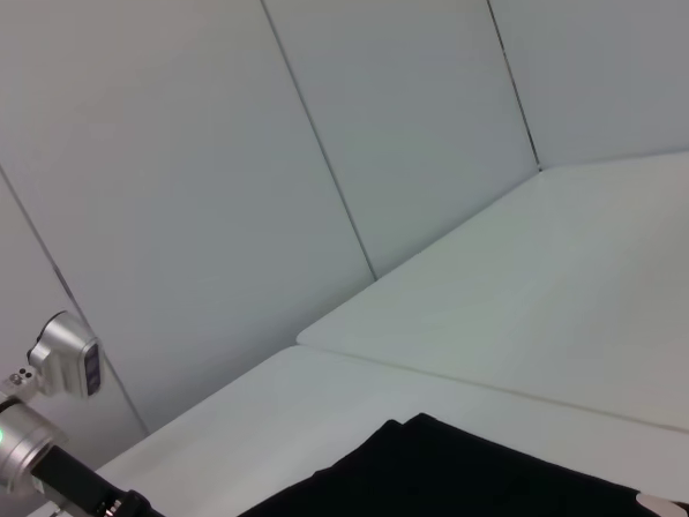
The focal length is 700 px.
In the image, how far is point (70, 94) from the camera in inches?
32.23

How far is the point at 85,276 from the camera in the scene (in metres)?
0.846

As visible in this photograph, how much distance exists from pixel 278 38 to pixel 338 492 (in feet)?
2.005

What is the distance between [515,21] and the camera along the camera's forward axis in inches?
42.52

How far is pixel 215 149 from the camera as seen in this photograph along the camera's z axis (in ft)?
2.981

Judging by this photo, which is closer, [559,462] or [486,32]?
[559,462]

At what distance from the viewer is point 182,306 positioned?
0.906 meters

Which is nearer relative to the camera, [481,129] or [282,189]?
[282,189]

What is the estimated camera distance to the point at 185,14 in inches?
34.35

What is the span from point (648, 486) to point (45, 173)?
2.275 feet

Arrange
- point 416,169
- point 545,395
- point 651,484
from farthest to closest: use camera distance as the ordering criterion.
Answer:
point 416,169
point 545,395
point 651,484

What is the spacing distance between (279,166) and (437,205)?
278mm

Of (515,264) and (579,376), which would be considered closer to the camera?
(579,376)

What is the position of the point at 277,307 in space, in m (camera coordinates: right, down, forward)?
(-0.093, 0.068, 0.972)

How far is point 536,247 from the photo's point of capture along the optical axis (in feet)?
2.961

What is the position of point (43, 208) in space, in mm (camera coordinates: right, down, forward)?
(-347, -58, 817)

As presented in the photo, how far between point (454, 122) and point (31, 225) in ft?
2.053

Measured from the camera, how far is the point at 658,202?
87.5 centimetres

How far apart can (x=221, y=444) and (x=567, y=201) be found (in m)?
0.597

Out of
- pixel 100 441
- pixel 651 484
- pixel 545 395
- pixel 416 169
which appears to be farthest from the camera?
pixel 416 169

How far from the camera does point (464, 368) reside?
686 millimetres

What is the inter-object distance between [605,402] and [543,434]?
5.6 cm

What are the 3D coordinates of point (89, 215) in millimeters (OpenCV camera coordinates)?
(-304, -52, 842)
